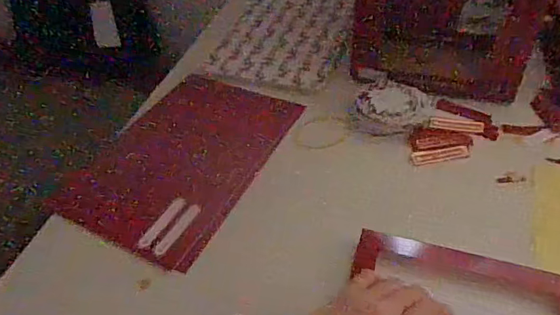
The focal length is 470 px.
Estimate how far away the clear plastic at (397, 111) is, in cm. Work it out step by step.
Opposite edges: (351, 109), (435, 109)
Physical span ≈ 9.6 cm
Apparent span = 435 − 351 = 84 px
Distance from the camera = focal length × physical span ÷ apparent span = 470 × 9.6 ÷ 84 = 53.7 cm
